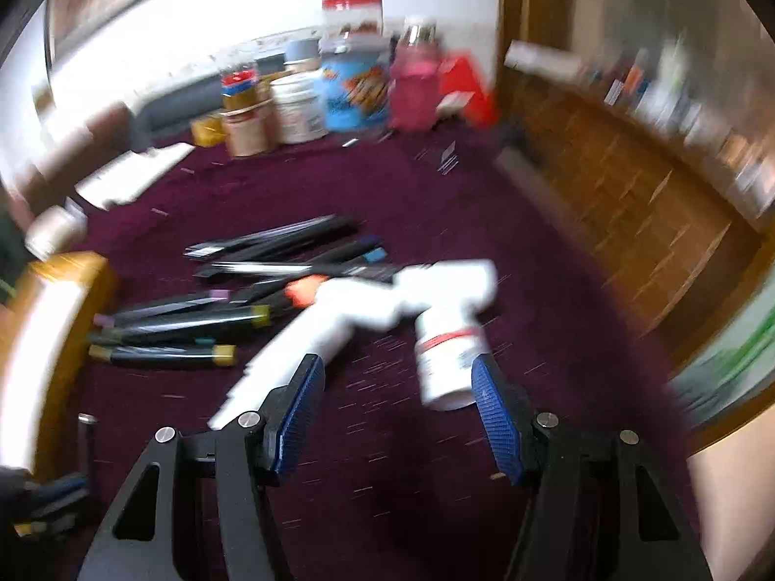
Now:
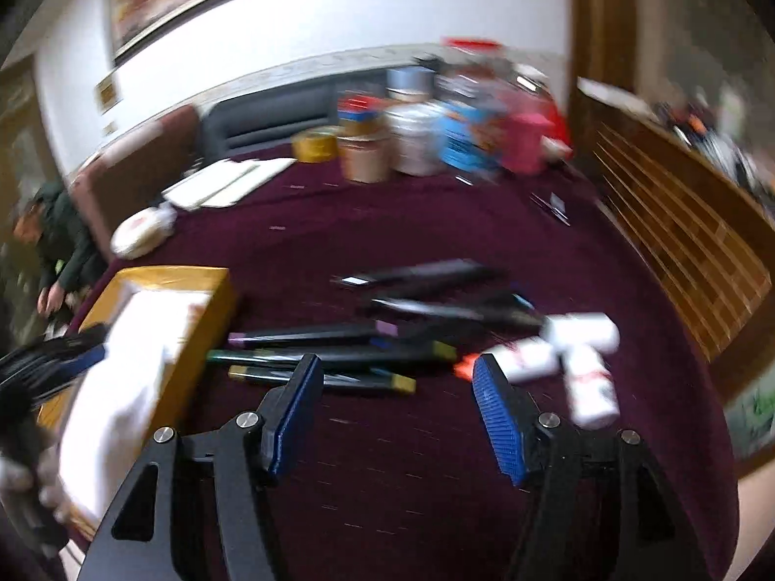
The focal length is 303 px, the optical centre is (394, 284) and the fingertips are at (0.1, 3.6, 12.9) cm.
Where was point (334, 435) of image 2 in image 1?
[168, 410]
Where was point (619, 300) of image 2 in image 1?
[504, 246]
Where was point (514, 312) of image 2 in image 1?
[357, 266]
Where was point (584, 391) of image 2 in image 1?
[440, 350]
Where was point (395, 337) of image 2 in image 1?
[224, 303]
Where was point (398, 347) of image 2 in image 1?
[220, 313]
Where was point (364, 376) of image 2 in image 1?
[190, 346]
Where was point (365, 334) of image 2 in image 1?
[201, 303]
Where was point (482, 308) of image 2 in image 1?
[318, 265]
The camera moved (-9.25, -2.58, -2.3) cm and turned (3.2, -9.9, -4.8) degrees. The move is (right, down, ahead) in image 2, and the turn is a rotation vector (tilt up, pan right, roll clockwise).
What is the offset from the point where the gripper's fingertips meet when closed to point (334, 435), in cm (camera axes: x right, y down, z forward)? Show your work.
Same point in image 1: (168, 410)
Lens distortion: too large to triangulate
Depth: about 19.9 cm
Right of the camera: about -4.4 cm
Down from the camera: about 11.1 cm
From the fingertips = (right, down, depth) - fingertips = (-4.4, 11.1, 19.9) - (0.1, 3.6, 12.9) = (-4.5, 7.5, 7.0) cm
Between the fingers? no
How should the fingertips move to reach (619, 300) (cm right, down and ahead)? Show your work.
Same point in image 1: (504, 246)
Lens distortion: too large to triangulate
Depth: about 25.0 cm
Right of the camera: about 23.3 cm
Down from the camera: about 1.7 cm
From the fingertips = (right, down, depth) - fingertips = (23.3, 1.7, 25.0) - (0.1, 3.6, 12.9) = (23.2, -1.9, 12.1) cm
Between the fingers? no
